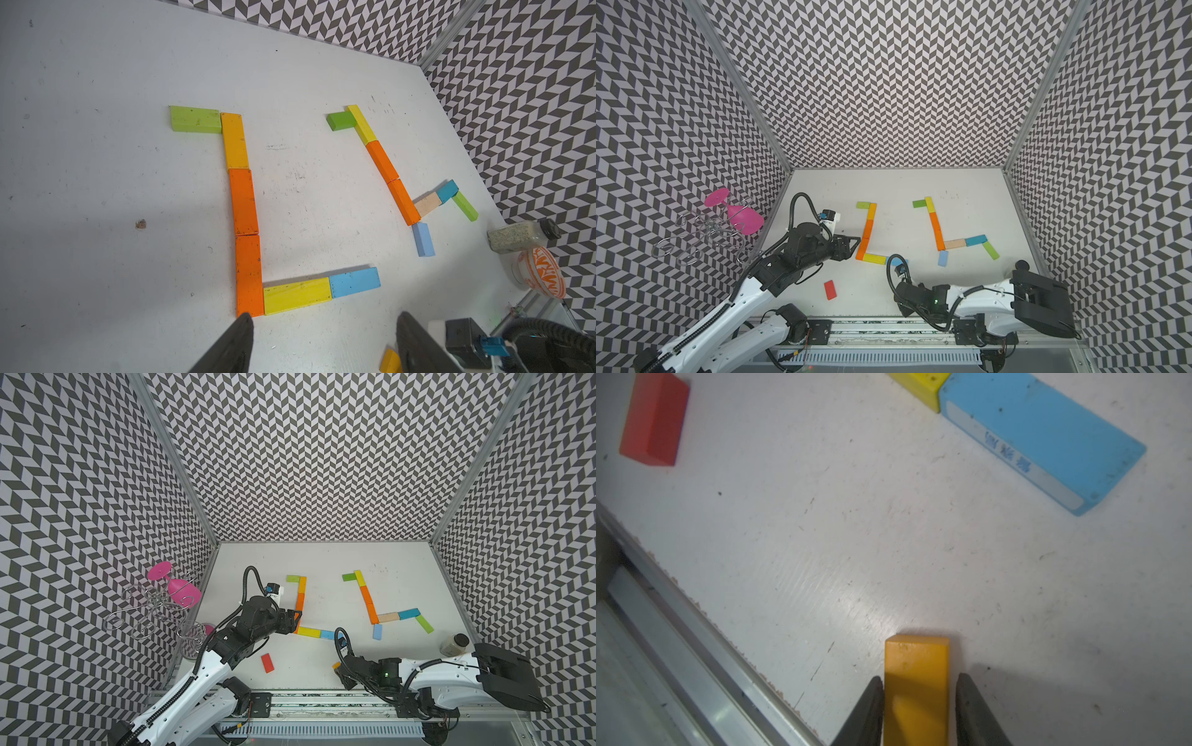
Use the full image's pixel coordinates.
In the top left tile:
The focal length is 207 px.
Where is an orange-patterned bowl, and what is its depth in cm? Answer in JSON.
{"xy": [542, 270], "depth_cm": 44.4}
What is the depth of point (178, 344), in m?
0.210
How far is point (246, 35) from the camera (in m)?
0.426
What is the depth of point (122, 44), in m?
0.305
